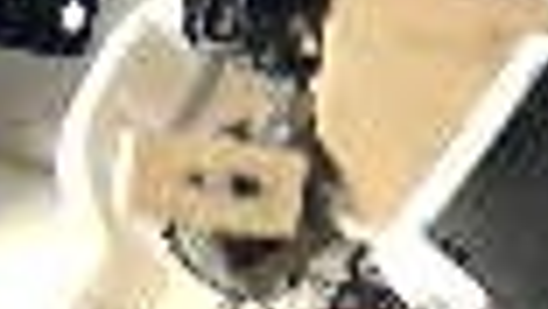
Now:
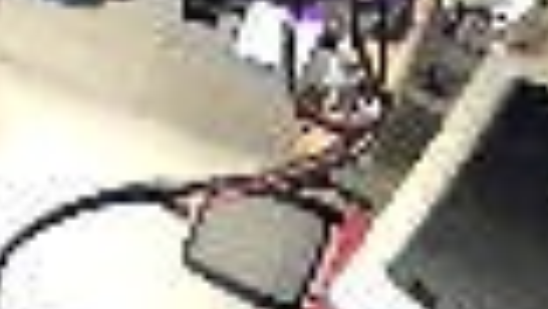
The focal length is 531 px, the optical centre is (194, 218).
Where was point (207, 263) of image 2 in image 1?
out of view
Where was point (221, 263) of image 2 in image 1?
out of view
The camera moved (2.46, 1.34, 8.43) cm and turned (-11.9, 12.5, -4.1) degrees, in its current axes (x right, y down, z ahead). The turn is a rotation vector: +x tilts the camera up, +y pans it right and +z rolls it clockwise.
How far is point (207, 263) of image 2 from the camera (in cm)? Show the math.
Same point in image 1: out of view, so can't triangulate
Depth by eye ≈ 213.2 cm
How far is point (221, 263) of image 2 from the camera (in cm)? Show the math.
Same point in image 1: out of view, so can't triangulate
Depth by eye ≈ 212.3 cm
